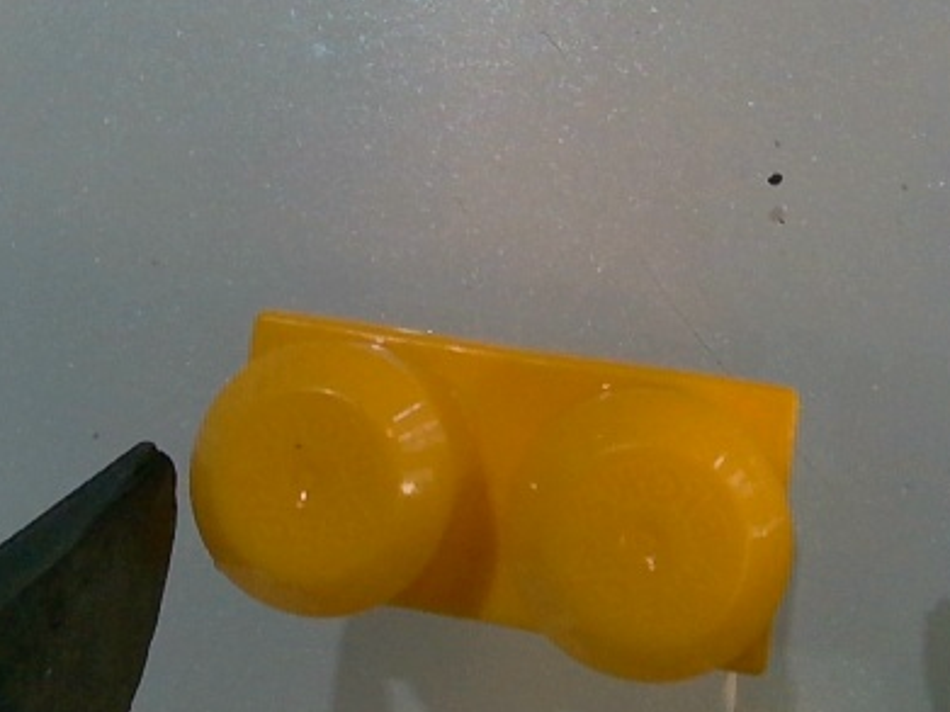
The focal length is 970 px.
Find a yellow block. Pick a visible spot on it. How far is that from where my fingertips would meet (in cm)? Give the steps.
Where the fingertips would meet: pixel (564, 484), depth ≈ 10.2 cm
Yellow block: pixel (494, 499), depth ≈ 10.0 cm
Forward = object depth - fingertip depth = 10.0 - 10.2 = -0.2 cm
Right of the fingertips ≈ -0.7 cm
Down from the fingertips ≈ 0.1 cm
Straight-line distance = √(forward² + right² + down²) = √((-0.2)² + (-0.7)² + 0.1²) = 0.7 cm
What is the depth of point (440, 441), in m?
0.10
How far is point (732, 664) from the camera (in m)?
0.09
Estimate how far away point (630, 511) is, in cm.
8.6
